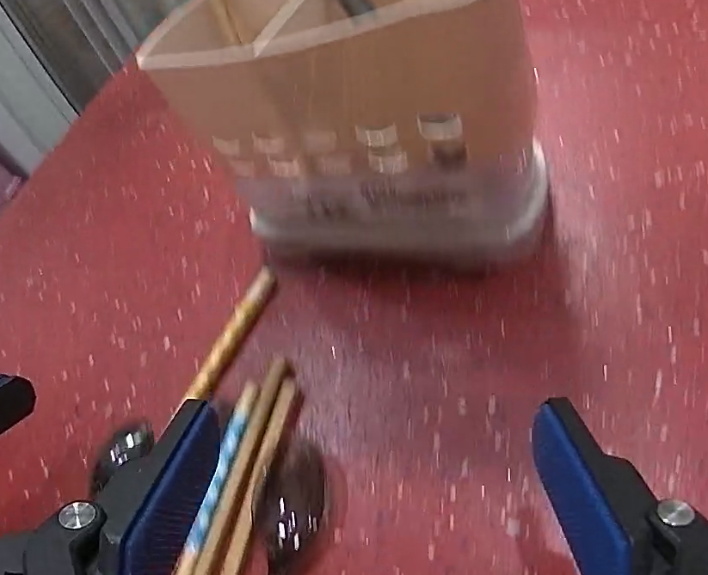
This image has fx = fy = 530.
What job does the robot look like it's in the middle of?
Probably sorting utensils into a holder
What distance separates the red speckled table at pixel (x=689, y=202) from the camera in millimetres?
216 millimeters
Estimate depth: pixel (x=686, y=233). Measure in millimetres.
207 millimeters
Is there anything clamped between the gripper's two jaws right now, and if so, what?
Nothing; the jaws are open
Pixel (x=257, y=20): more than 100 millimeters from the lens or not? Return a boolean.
true
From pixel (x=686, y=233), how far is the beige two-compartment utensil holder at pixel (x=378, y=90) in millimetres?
153 millimeters
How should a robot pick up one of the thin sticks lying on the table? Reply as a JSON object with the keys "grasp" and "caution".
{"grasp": "close the jaws across the stick's narrow width, near its middle", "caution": "it can roll, and other items lie close beside it, so approach slowly"}
